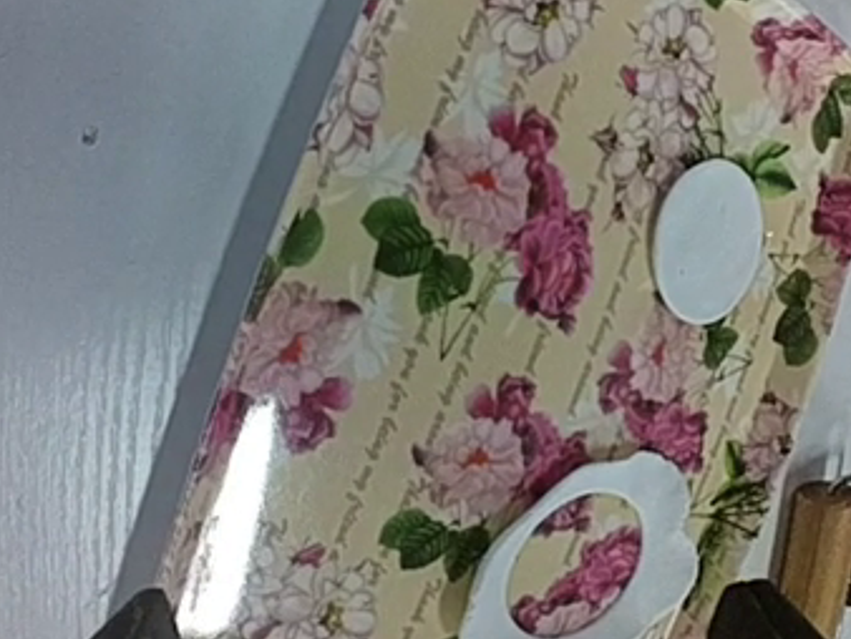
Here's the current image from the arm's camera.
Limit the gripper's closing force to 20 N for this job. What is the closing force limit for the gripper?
20 N
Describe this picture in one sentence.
A white oval of dough and a flat scrap of dough with an oval hole lie on a cream surface printed with pink flowers and green leaves, with part of a wooden cylinder at the right edge.
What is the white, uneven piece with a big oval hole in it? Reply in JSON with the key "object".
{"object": "dough"}
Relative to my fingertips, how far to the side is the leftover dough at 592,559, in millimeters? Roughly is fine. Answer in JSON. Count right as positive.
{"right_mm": 46}
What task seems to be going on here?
Cutting shapes out of rolled dough
